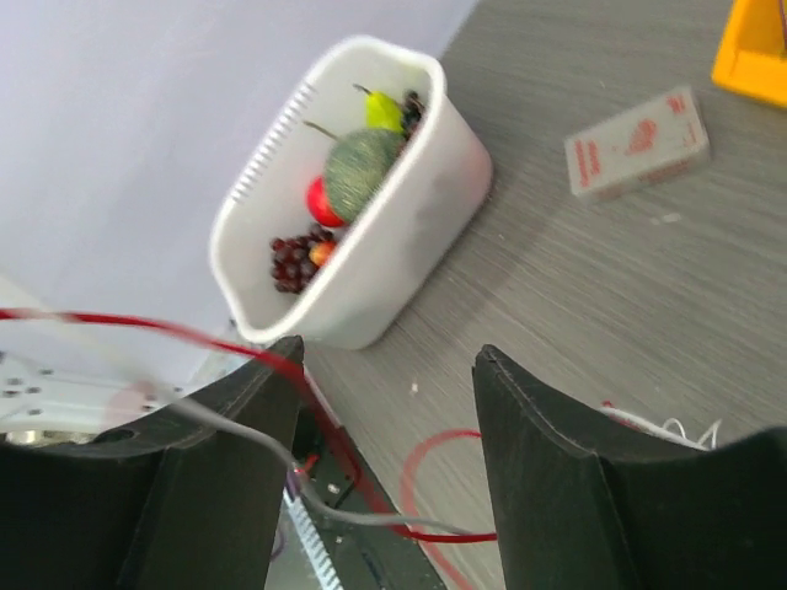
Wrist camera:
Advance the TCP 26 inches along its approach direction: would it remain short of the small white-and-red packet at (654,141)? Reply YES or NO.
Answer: NO
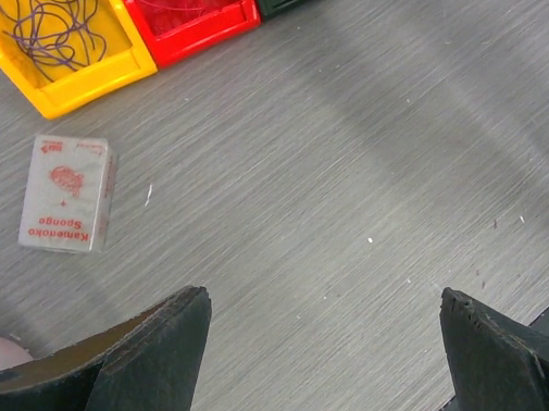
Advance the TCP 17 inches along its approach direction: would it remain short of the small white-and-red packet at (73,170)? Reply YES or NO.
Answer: NO
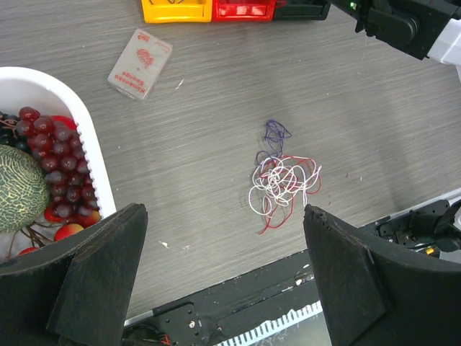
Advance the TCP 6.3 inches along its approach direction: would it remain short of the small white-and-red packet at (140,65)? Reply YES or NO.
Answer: YES
